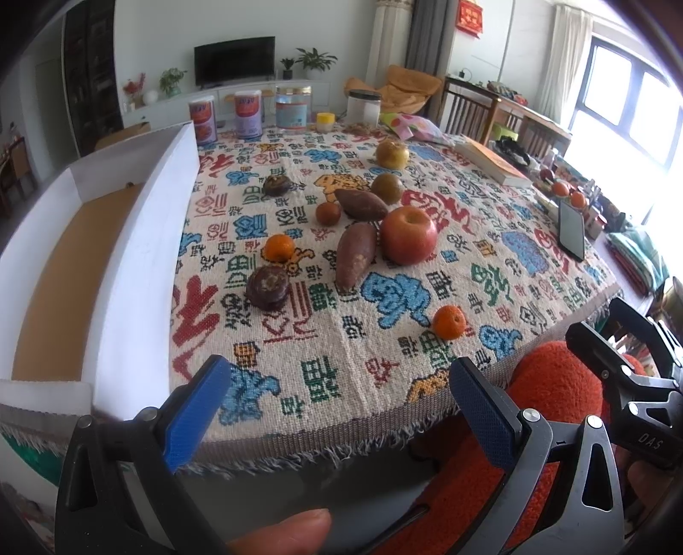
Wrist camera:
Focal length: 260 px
Tell me the distance from the viewpoint to the patterned tablecloth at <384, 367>. Give it in mm. Leave out the unit.

218

Tell me how wide the red apple at <409, 235> is. Give it in mm. Leave out the unit.

64

which one closer to camera, the red apple at <409, 235> or the white open box?

white open box

Say which is more distant from the camera: the dark passion fruit at <267, 287> or the brown-green round fruit at <386, 188>.

brown-green round fruit

